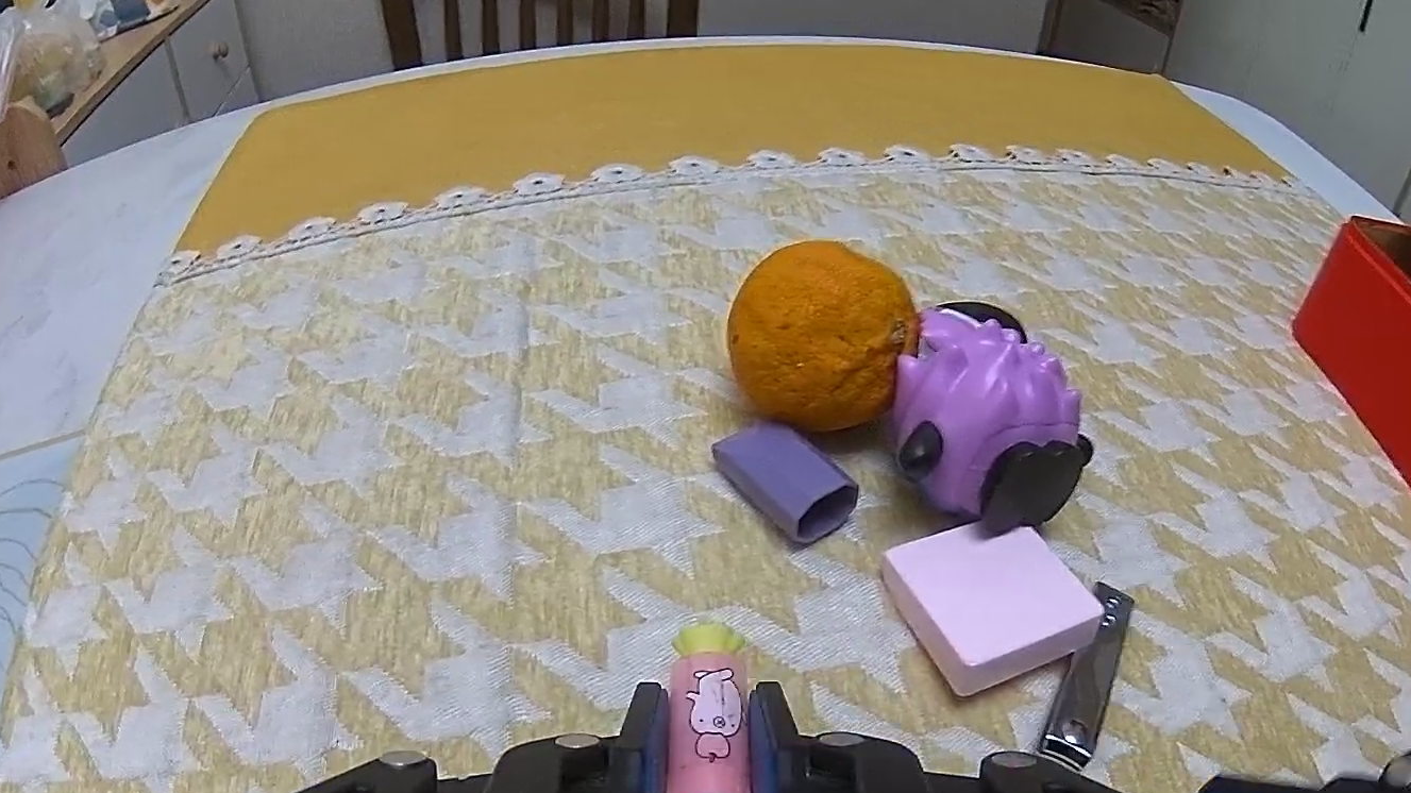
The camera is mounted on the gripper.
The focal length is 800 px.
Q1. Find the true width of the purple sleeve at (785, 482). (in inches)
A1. approximately 0.9 in

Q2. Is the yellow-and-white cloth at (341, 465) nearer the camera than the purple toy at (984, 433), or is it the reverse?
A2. the purple toy

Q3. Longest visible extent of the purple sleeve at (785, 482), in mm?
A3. approximately 38 mm

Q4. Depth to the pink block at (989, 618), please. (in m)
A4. approximately 0.176 m

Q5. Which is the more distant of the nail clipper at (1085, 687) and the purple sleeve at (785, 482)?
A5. the purple sleeve

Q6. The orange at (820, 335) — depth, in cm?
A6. approximately 19.6 cm

